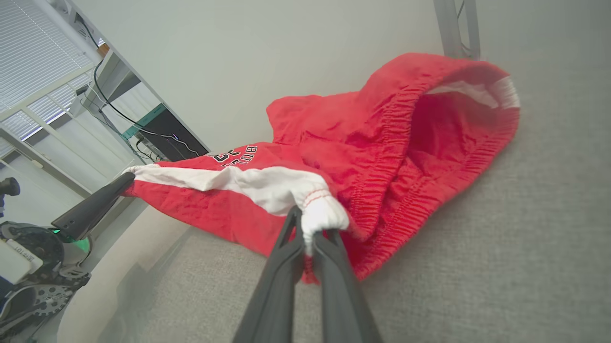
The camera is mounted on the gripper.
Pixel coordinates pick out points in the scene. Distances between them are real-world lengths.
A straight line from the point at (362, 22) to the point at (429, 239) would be 21.6 inches long.
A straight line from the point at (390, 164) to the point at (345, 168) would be 1.0 inches long.
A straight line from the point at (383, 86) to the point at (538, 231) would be 4.5 inches long.
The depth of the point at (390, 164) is 5.3 inches.
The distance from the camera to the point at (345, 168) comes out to 5.6 inches.
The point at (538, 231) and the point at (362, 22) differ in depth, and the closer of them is the point at (538, 231).
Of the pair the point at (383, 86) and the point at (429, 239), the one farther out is the point at (383, 86).
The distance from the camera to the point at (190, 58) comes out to 29.6 inches.
